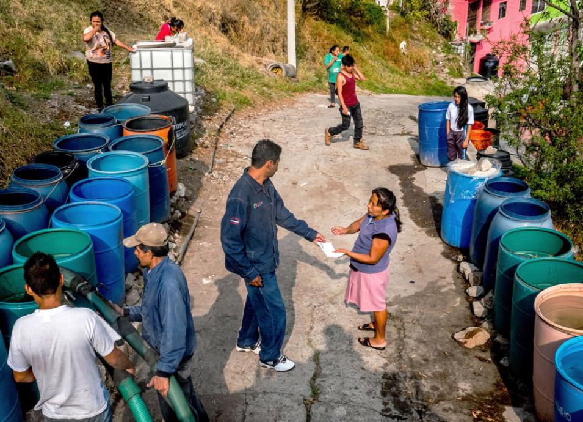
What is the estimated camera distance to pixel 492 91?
16.2 metres

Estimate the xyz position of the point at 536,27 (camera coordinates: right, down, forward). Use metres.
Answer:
(10.46, -7.82, 23.05)

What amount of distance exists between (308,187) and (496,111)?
301 cm

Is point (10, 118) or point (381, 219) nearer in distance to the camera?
point (381, 219)

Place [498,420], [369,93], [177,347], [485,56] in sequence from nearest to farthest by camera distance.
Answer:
[177,347] < [498,420] < [369,93] < [485,56]

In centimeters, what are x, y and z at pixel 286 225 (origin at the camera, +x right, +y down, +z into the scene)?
(-5, 12, 461)

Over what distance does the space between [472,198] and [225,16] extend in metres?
14.3

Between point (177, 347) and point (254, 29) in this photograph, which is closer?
point (177, 347)

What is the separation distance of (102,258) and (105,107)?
4284mm

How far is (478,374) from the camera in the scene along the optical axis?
4680 mm

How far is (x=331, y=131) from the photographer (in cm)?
1032

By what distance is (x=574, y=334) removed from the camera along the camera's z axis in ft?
12.0

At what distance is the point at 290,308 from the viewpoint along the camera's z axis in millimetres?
5637

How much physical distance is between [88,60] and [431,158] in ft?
19.4

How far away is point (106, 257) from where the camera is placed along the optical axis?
4809 millimetres

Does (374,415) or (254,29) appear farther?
(254,29)

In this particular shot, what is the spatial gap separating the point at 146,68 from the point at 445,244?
6.05 meters

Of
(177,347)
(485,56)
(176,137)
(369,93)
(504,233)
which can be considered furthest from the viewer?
(485,56)

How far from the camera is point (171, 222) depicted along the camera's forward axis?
23.5ft

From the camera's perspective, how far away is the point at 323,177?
904 cm

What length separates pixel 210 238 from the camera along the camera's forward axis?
282 inches

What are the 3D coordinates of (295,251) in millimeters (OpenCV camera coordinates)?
(46, 513, 6836)

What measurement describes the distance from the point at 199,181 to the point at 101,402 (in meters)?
5.68
